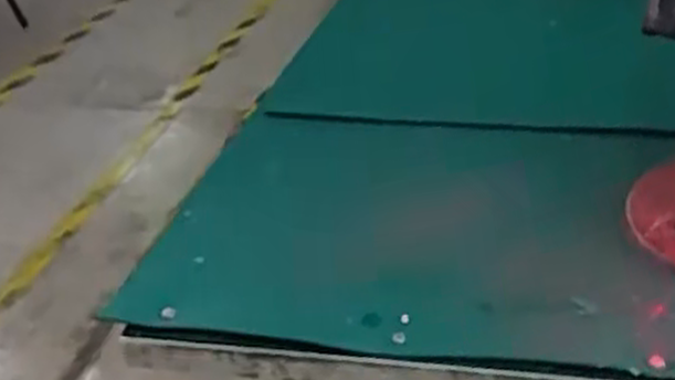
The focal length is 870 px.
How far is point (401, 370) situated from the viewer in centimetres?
43.3

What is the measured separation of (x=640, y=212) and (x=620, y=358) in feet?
0.36

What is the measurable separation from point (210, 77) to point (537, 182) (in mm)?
1790

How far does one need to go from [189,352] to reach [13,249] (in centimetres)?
154.4

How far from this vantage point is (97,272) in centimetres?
178.2

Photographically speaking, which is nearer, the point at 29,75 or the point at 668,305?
the point at 668,305

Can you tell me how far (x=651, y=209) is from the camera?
48.2 cm

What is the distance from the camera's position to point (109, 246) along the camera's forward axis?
5.923ft

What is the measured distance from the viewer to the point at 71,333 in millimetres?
1691

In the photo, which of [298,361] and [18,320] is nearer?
[298,361]

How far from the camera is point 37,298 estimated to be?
175.9 cm

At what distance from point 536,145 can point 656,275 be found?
0.487 feet

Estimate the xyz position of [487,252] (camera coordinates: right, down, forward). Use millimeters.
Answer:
(88, 37, 504)

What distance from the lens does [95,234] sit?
1.82 meters

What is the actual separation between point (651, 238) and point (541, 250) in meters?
0.06

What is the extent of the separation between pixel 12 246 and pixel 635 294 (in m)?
1.67

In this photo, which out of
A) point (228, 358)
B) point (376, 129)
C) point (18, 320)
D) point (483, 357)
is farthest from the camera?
point (18, 320)

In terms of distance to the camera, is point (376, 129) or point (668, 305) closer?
point (668, 305)

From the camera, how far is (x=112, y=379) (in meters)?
1.56

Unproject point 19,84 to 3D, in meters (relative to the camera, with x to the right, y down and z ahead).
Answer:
(-0.910, -0.313, 2.681)

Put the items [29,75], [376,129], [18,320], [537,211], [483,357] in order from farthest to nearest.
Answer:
[29,75]
[18,320]
[376,129]
[537,211]
[483,357]

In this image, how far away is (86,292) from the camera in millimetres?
1758

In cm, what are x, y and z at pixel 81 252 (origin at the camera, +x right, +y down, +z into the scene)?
(-49.3, 11.8, 181.8)
